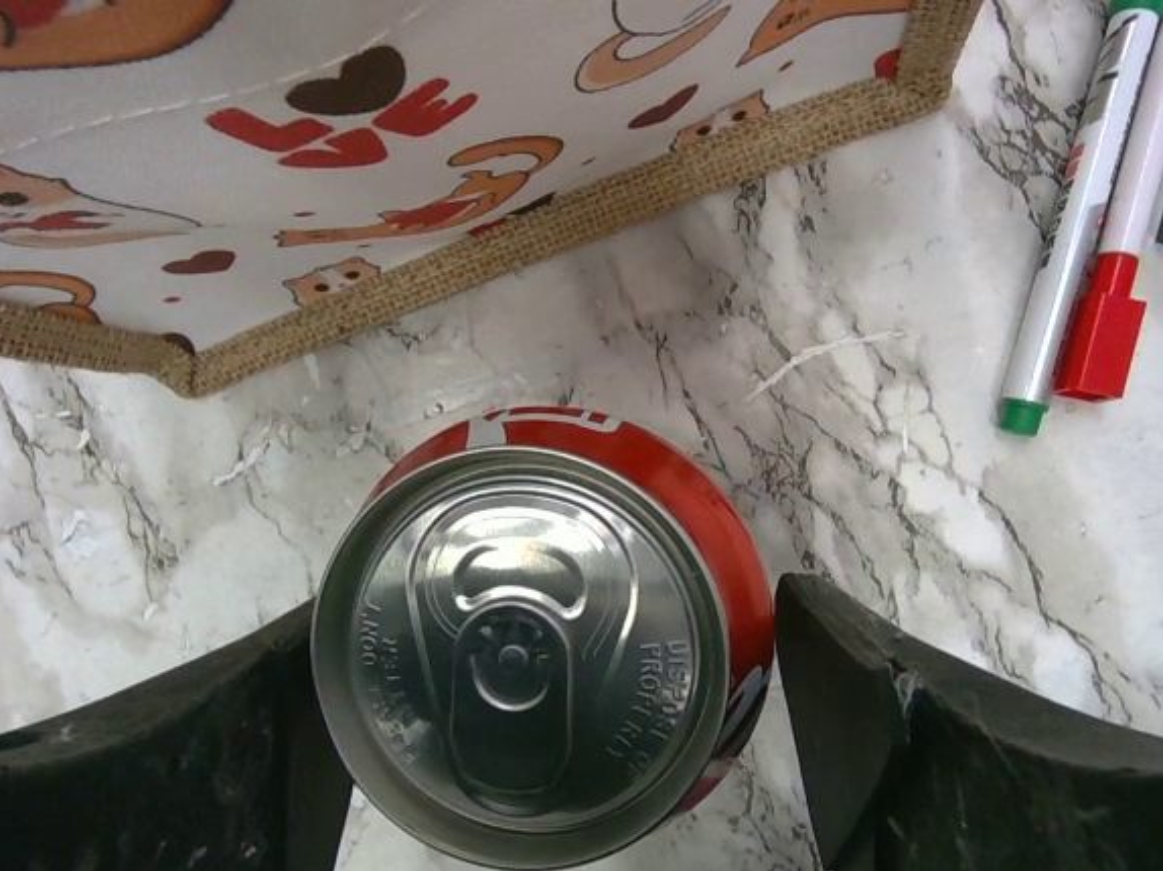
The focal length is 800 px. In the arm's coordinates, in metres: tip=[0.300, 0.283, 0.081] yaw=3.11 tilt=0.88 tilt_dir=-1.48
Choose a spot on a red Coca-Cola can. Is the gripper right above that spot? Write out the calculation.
Red Coca-Cola can: pixel (541, 653)
Spot straight below the gripper: (579, 587)
Offset right in the picture ≈ 0.004 m
Offset up in the picture ≈ -0.002 m
Picture right, in the arm's axes = (cos(yaw), sin(yaw)) = (cos(3.11), sin(3.11)) = (-1.000, 0.032)
Picture up, in the arm's axes = (-sin(yaw), cos(yaw)) = (-0.032, -1.000)
Move = offset right × picture right + offset up × picture up = 0.004 × (-1.000, 0.032) + (-0.002) × (-0.032, -1.000) = (-0.004, 0.002) m
Target = tip + move = (0.300, 0.283) + (-0.004, 0.002) = (0.296, 0.285) m
Length of the move = √((-0.004)² + 0.002²) = 0.004 m
Lined up (within 0.02 m)? 0.004 < 0.02, so yes
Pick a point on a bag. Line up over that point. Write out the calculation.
Bag: pixel (217, 187)
Spot straight below the gripper: (579, 587)
Offset right in the picture ≈ -0.048 m
Offset up in the picture ≈ 0.064 m
Picture right, in the arm's axes = (cos(yaw), sin(yaw)) = (cos(3.11), sin(3.11)) = (-1.000, 0.032)
Picture up, in the arm's axes = (-sin(yaw), cos(yaw)) = (-0.032, -1.000)
Move = offset right × picture right + offset up × picture up = -0.048 × (-1.000, 0.032) + 0.064 × (-0.032, -1.000) = (0.046, -0.066) m
Target = tip + move = (0.300, 0.283) + (0.046, -0.066) = (0.346, 0.217) m
Length of the move = √(0.046² + (-0.066)²) = 0.080 m
Lined up already (within 0.02 m)? 0.080 ≥ 0.02, so no
